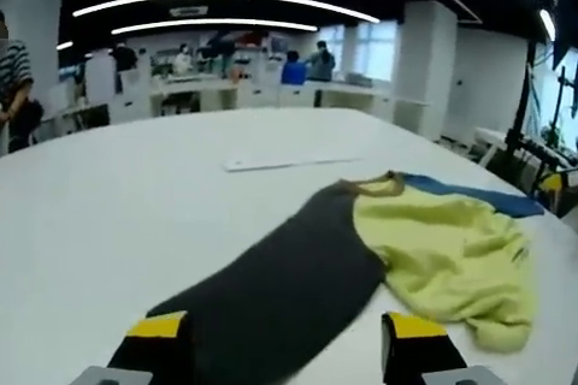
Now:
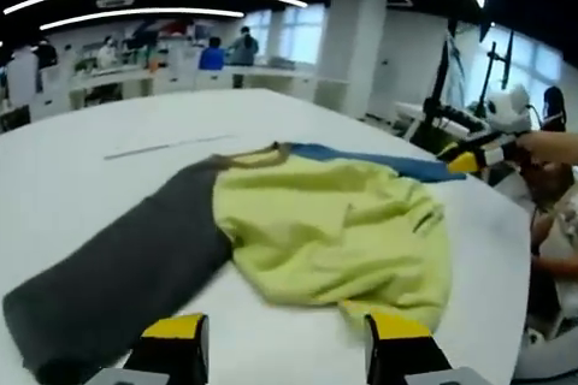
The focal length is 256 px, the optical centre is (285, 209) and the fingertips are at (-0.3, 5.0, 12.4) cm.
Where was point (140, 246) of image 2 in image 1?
[300, 265]
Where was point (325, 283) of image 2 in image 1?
[458, 304]
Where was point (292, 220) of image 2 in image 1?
[429, 250]
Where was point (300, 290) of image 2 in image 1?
[441, 309]
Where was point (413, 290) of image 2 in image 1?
[515, 312]
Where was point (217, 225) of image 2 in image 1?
[372, 251]
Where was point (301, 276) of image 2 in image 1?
[441, 298]
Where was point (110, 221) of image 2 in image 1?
[257, 240]
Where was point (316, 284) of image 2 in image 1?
[451, 305]
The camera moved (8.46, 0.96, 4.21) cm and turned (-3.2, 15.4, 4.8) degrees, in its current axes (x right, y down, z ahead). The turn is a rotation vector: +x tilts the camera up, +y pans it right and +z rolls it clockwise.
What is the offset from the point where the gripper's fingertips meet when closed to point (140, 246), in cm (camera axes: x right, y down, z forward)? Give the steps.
Match in image 1: (300, 265)
Lens distortion: too large to triangulate
Depth by eye ≈ 20.4 cm
Right of the camera ≈ -13.2 cm
Down from the camera ≈ 3.3 cm
Offset = (right, down, depth) - fingertips = (-13.2, 3.3, 20.4) - (-0.3, 5.0, 12.4) = (-12.9, -1.7, 8.0) cm
If I closed now, would that point be between the fingertips? no
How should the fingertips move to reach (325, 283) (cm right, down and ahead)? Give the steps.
Match in image 1: (458, 304)
Lens distortion: too large to triangulate
Depth by eye ≈ 19.0 cm
Right of the camera ≈ 3.1 cm
Down from the camera ≈ 5.7 cm
Offset = (right, down, depth) - fingertips = (3.1, 5.7, 19.0) - (-0.3, 5.0, 12.4) = (3.4, 0.7, 6.6) cm
If I closed now, would that point be between the fingertips? no
